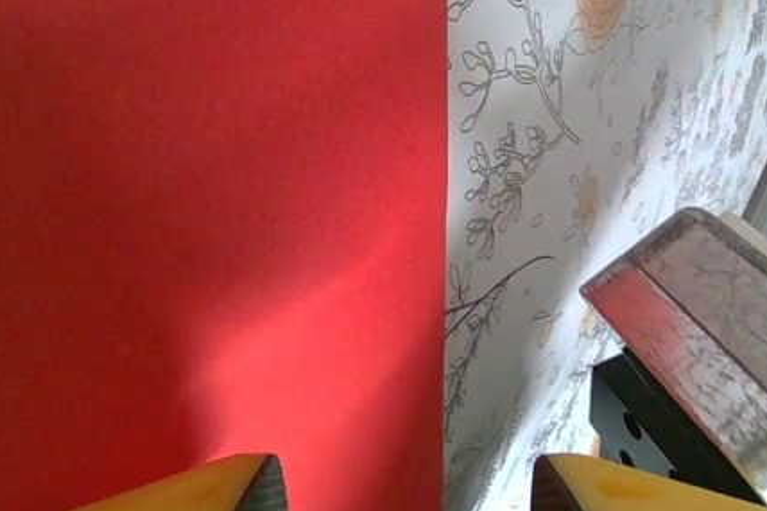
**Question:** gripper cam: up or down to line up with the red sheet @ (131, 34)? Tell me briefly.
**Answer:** Head up to aim at the red sheet.

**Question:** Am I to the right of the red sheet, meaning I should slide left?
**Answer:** Yes

